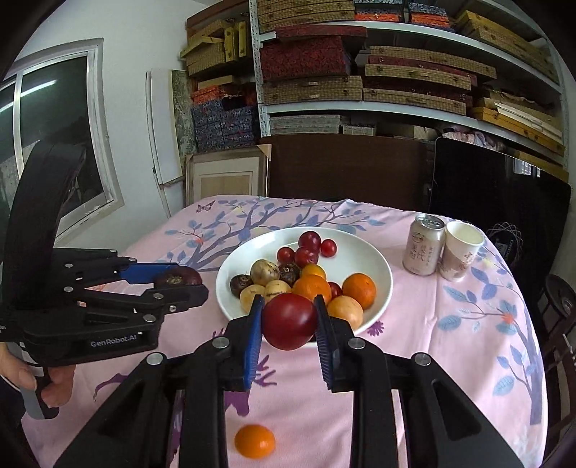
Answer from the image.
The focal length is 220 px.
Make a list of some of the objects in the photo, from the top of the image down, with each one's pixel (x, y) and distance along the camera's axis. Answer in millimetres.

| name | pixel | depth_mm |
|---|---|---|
| beige woven box | [394, 97] | 787 |
| silver drink can | [426, 238] | 294 |
| paper cup | [463, 241] | 273 |
| white plate | [354, 254] | 370 |
| orange fruit | [310, 269] | 310 |
| orange fruit | [309, 286] | 237 |
| orange fruit | [360, 287] | 263 |
| beige round fruit | [274, 288] | 245 |
| beige round fruit | [247, 295] | 277 |
| orange fruit | [346, 307] | 221 |

